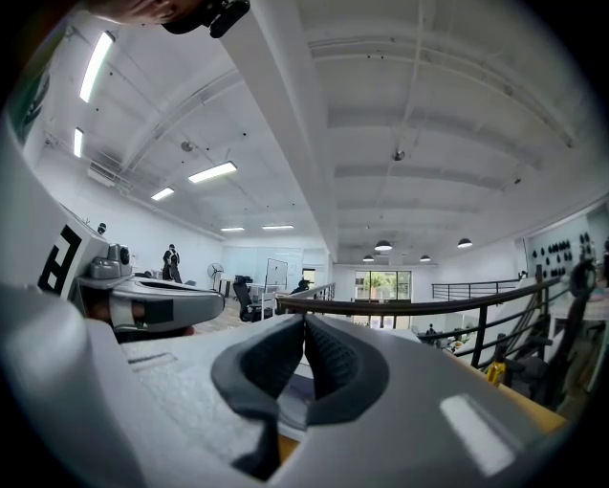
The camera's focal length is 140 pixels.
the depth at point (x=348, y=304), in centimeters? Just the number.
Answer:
88.4
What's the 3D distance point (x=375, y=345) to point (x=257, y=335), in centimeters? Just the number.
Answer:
6.1
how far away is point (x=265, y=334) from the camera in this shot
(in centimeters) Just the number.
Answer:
7.0
